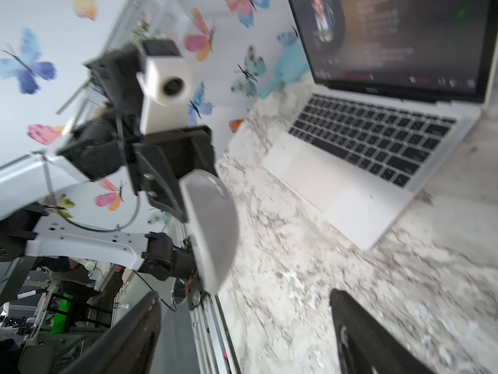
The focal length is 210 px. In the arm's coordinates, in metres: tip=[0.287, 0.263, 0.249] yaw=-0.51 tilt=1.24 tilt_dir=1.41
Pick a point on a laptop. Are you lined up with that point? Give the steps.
Laptop: pixel (402, 59)
Spot straight below the gripper: (397, 332)
Error right in the picture ≈ 0.133 m
Error up in the picture ≈ 0.287 m
Picture right, in the arm's axes = (cos(yaw), sin(yaw)) = (cos(-0.51), sin(-0.51)) = (0.873, -0.488)
Picture up, in the arm's axes = (-sin(yaw), cos(yaw)) = (0.488, 0.873)
Move = error right × picture right + error up × picture up = 0.133 × (0.873, -0.488) + 0.287 × (0.488, 0.873) = (0.256, 0.186) m
New position = tip + move = (0.287, 0.263) + (0.256, 0.186) = (0.543, 0.449) m
Length of the move = √(0.256² + 0.186²) = 0.316 m
Lined up (within 0.02 m)? 0.316 ≥ 0.02, so no
